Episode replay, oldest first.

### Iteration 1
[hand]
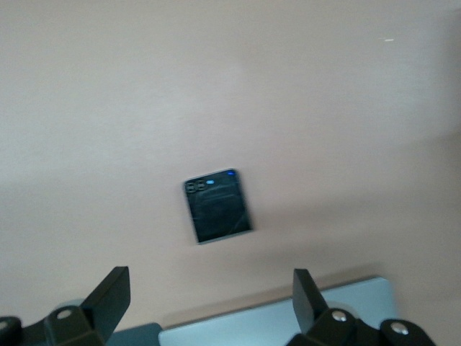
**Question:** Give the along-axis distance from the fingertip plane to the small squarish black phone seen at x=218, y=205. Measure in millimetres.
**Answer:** 194mm


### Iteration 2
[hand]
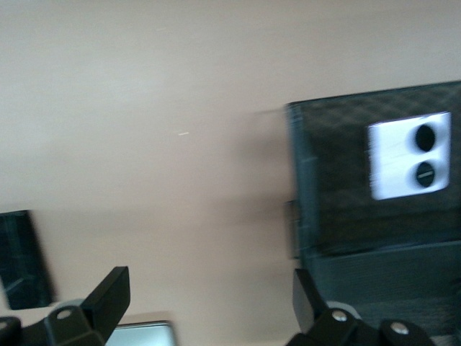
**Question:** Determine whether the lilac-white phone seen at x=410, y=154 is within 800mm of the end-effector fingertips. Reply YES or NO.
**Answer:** YES

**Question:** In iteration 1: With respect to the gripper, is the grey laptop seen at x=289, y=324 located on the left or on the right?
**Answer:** right


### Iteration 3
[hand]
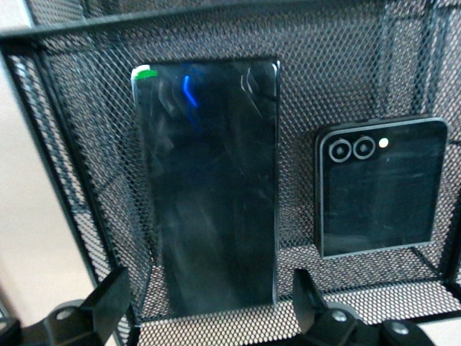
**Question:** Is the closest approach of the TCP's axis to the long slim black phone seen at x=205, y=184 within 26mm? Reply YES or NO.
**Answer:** NO

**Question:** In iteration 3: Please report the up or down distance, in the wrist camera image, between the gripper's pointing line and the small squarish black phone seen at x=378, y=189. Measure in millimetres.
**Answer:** 51mm up

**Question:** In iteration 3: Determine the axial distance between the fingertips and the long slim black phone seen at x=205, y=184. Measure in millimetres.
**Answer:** 9mm

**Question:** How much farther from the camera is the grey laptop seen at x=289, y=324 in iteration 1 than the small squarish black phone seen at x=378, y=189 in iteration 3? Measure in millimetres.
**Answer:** 192mm

